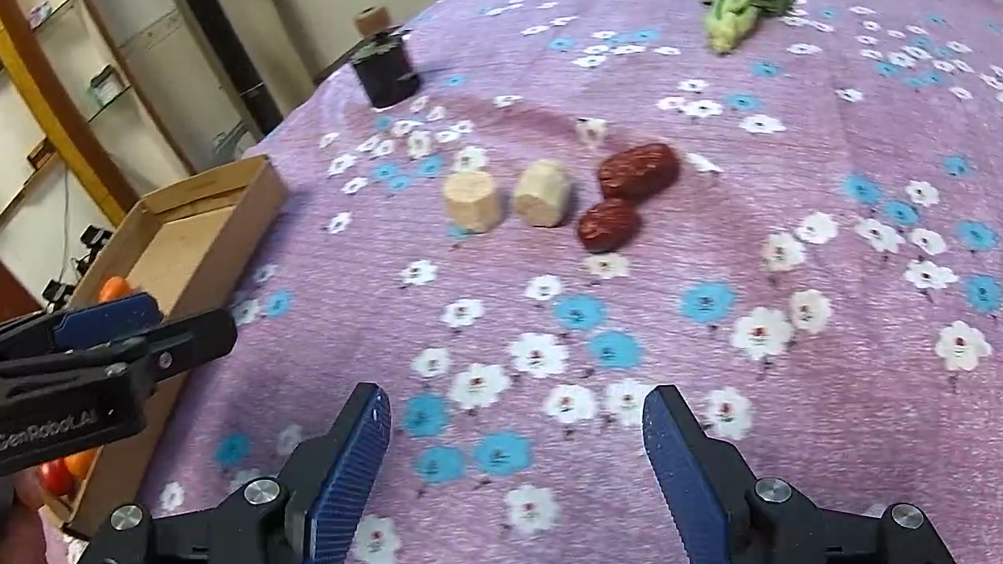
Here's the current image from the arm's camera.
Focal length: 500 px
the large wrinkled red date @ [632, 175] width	26 mm
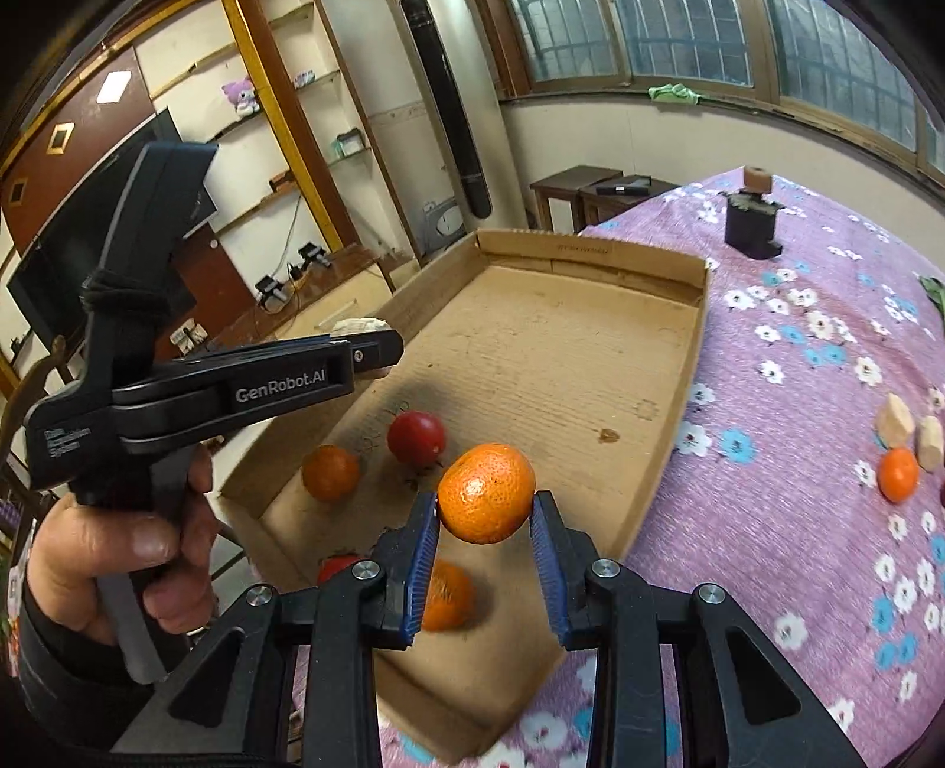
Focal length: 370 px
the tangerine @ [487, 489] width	31 mm
